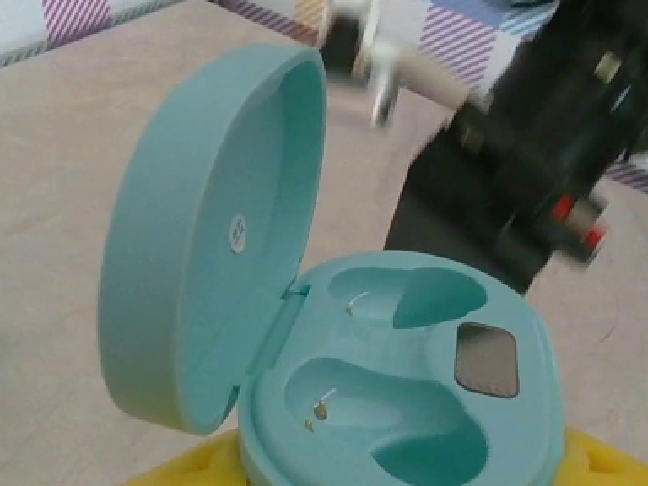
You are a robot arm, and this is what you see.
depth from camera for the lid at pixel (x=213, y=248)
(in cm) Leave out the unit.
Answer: 9.6
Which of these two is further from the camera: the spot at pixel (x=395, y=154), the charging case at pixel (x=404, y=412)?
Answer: spot at pixel (x=395, y=154)
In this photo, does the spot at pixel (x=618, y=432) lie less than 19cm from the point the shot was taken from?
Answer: nope
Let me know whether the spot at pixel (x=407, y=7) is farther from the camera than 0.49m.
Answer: yep
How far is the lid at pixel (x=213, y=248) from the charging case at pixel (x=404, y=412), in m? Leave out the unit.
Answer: 0.035
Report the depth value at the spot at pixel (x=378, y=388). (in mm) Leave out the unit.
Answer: 87
